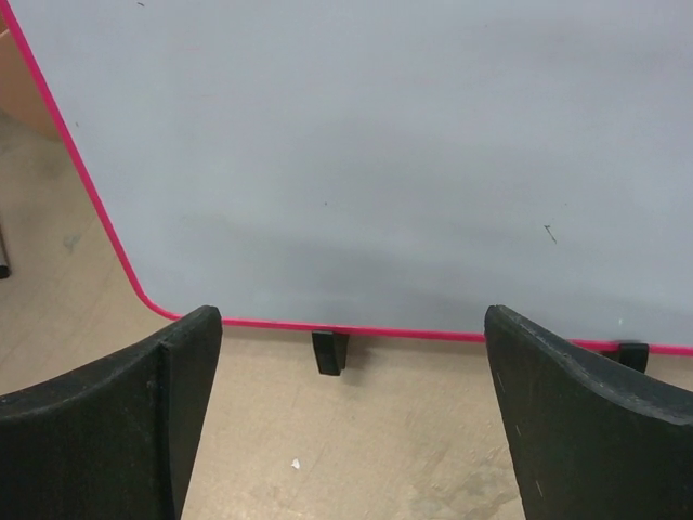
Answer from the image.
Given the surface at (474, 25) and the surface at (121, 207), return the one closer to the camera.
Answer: The surface at (474, 25).
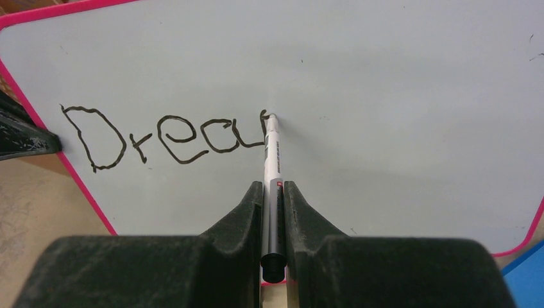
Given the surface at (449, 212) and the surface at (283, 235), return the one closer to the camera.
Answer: The surface at (283, 235).
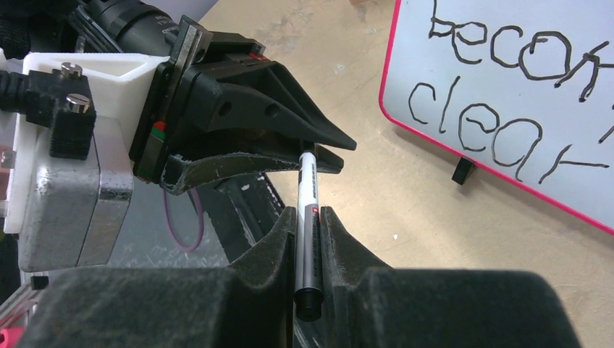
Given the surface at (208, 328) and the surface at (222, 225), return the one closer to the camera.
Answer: The surface at (208, 328).
